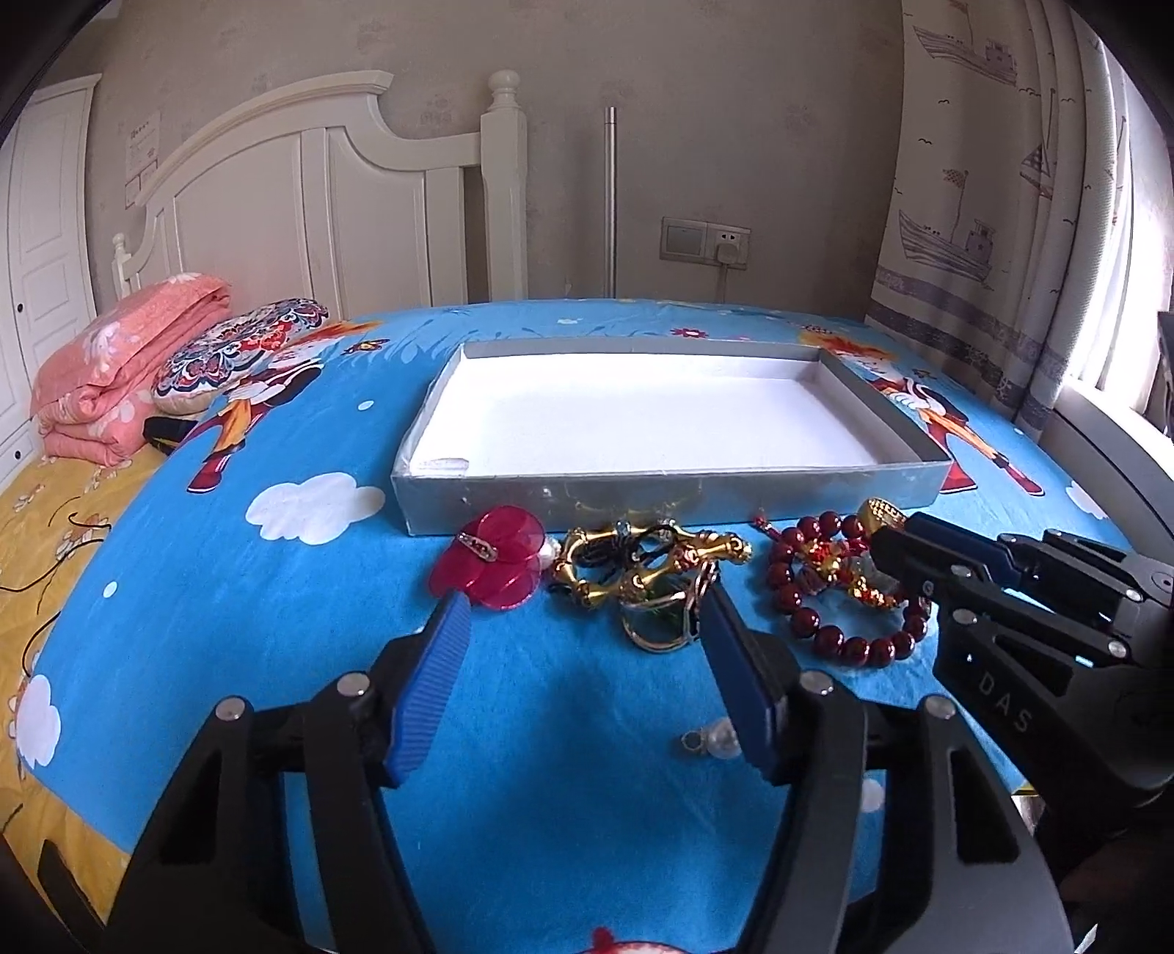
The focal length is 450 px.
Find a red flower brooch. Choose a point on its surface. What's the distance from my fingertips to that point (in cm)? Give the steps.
Where the fingertips would meet: at (584, 601), depth ≈ 13.1 cm
Red flower brooch: at (499, 555), depth ≈ 16.2 cm
Forward = object depth - fingertip depth = 16.2 - 13.1 = 3.1 cm
Right of the fingertips ≈ -3.1 cm
Down from the fingertips ≈ -0.9 cm
Total distance = √(forward² + right² + down²) = √(3.1² + (-3.1)² + (-0.9)²) = 4.5 cm
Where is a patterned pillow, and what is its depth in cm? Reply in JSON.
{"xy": [218, 356], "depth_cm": 52.2}
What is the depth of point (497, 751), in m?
0.121
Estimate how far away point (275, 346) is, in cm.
56.5
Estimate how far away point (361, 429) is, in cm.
28.0
